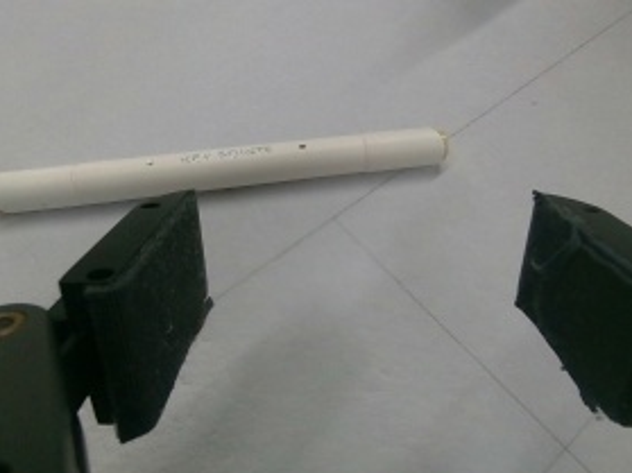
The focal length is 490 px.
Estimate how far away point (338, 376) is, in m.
0.13
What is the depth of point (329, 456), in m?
0.12
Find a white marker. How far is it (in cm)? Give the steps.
Location: (248, 164)
Edges: (210, 149), (215, 190)
Size in the image = sqrt((215 - 210)**2 + (190 - 149)**2) = 41 px
Real size ~ 1.3 cm
Distance from the camera = focal length * real size / size in the image = 490 * 1.3 / 41 = 15.5 cm
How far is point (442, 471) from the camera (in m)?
0.12
